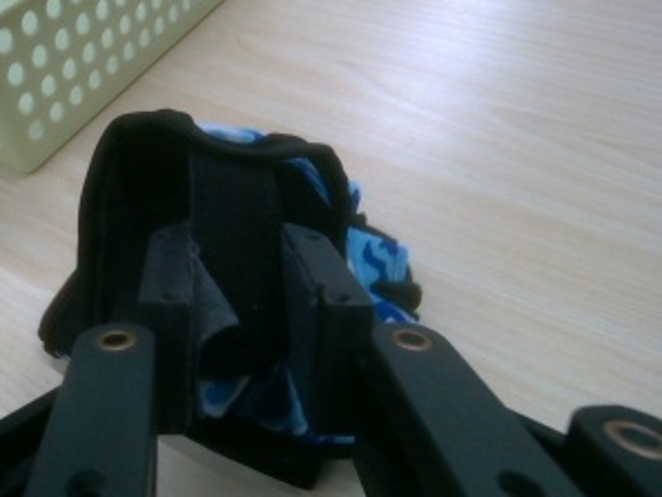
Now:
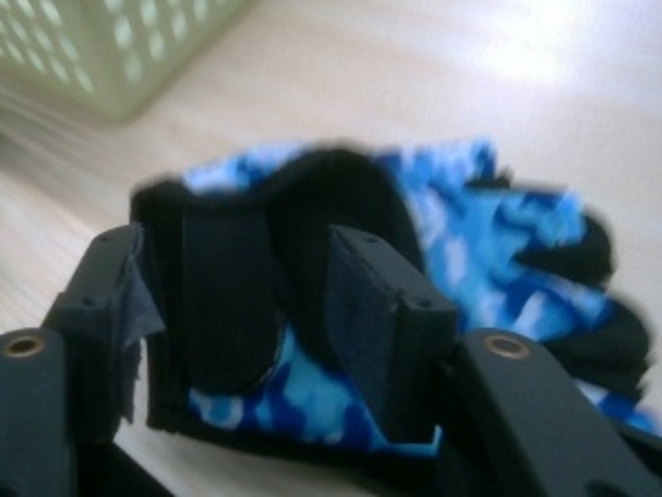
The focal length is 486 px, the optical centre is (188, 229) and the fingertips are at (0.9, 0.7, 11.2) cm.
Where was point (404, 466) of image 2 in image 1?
[211, 426]
